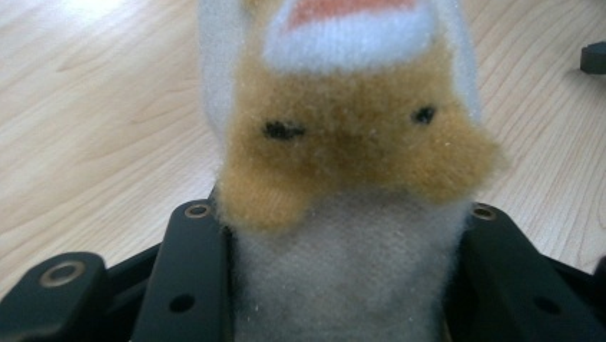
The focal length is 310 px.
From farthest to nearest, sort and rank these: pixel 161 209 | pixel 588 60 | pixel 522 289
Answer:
pixel 588 60 → pixel 161 209 → pixel 522 289

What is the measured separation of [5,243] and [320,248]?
0.574 ft

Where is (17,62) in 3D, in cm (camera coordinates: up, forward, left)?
(6.3, 17.9, 16.6)

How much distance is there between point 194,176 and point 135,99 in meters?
0.059

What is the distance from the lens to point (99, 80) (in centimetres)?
18.0

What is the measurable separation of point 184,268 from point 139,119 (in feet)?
0.463

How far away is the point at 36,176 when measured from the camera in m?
0.162

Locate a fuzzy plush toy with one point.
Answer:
(350, 135)

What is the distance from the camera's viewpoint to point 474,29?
0.208m

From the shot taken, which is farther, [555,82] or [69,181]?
[555,82]

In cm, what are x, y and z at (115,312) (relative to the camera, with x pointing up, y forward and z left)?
(-2.9, 6.2, 3.8)

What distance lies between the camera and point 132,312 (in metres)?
0.065

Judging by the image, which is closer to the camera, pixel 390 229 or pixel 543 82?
pixel 390 229

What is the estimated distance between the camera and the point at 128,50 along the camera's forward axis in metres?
0.187

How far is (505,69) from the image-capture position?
0.657ft

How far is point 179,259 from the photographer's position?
0.064 m

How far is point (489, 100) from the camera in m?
0.193

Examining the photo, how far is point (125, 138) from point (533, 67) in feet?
0.844
